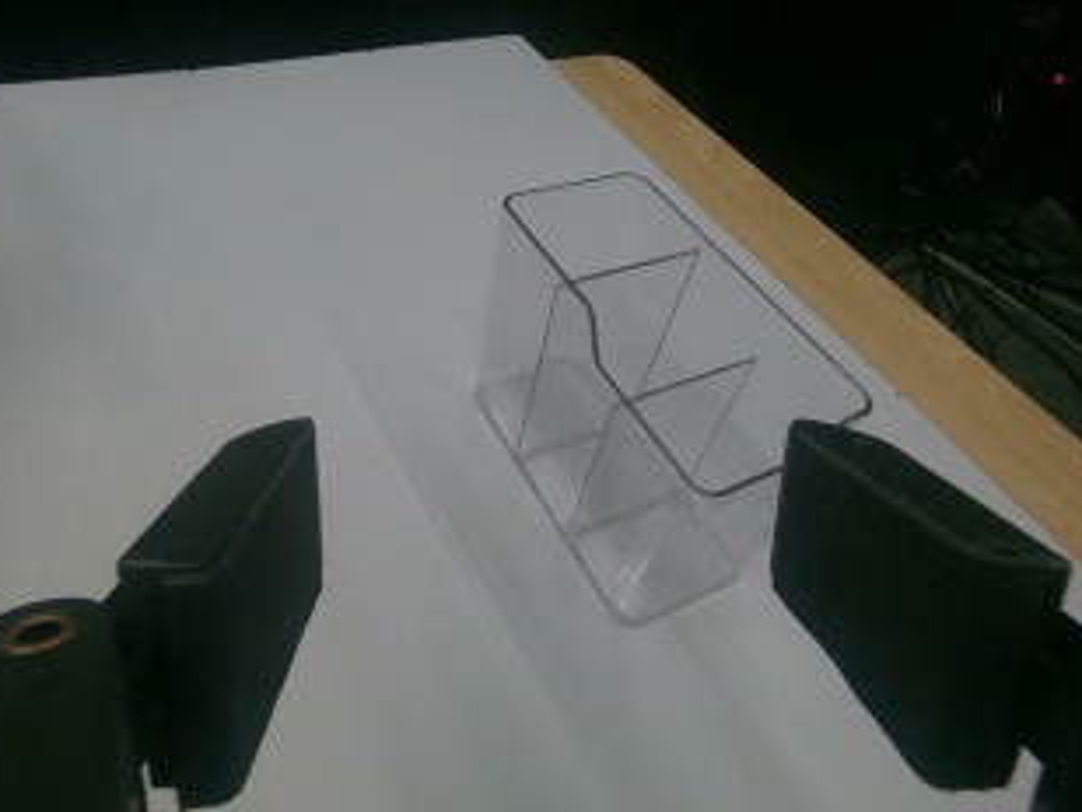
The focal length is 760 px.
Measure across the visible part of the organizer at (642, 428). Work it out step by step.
Real span ~ 11.2 cm
Edges: (528, 479), (736, 271)
Span in the image = sqrt((736 - 528)**2 + (479 - 271)**2) = 294 px
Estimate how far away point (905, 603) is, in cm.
7.5
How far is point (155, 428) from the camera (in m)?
0.310
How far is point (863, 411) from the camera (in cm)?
22.3
